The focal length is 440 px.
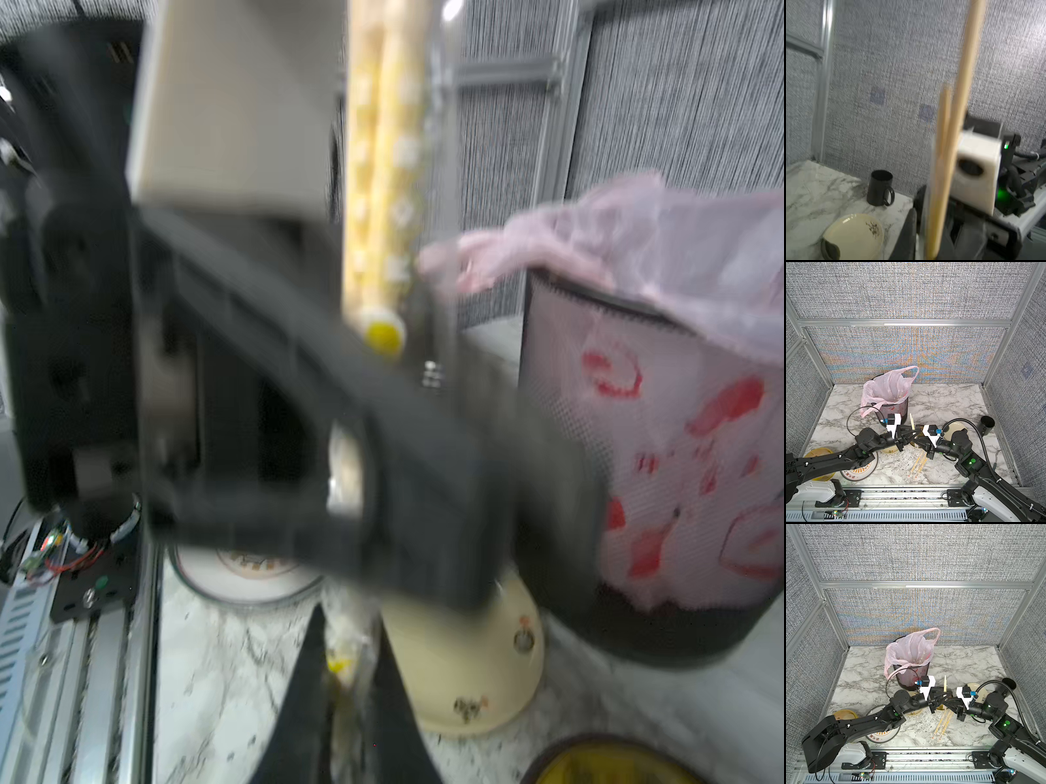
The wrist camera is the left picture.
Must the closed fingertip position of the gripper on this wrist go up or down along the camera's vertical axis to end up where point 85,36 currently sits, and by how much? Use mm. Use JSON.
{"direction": "up", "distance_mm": 147}

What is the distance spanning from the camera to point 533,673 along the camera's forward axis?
34.0 cm

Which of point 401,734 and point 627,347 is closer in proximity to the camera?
point 401,734

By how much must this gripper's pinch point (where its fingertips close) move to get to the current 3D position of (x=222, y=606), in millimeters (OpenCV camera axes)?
(-144, 132, 290)

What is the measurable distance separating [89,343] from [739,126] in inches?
30.44

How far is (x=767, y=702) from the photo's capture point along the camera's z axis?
344mm

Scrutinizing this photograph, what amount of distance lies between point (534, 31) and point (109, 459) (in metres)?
0.880

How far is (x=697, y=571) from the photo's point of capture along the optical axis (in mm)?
305

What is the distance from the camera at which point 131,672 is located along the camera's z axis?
13.41 inches

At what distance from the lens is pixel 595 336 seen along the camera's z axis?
26.1 centimetres

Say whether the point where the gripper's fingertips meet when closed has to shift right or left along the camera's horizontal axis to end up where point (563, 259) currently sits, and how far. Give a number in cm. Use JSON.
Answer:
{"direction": "right", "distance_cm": 10.6}

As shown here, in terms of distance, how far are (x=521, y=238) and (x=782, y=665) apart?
1.188 ft

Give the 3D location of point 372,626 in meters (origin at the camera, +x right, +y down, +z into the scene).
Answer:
(-0.004, 0.038, 0.077)

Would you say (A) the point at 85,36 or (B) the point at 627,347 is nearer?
(A) the point at 85,36

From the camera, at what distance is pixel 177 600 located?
0.392 m

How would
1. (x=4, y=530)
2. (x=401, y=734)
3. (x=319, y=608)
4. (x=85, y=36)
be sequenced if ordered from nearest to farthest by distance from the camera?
(x=401, y=734) → (x=319, y=608) → (x=85, y=36) → (x=4, y=530)

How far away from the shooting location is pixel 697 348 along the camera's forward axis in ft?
0.751

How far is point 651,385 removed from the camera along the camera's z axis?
25.3cm

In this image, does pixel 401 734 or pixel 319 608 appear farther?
pixel 319 608

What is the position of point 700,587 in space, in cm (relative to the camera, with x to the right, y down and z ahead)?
(19.9, 11.8, 31.3)

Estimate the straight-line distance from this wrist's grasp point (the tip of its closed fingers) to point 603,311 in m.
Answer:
0.211

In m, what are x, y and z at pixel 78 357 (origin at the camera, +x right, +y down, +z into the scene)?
(-0.062, -0.006, 0.080)

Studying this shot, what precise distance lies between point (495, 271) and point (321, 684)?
0.238 meters

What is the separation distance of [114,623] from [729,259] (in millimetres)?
569

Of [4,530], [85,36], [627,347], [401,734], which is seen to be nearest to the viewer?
[401,734]

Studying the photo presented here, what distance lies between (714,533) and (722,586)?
5.0cm

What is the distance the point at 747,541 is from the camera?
0.939 ft
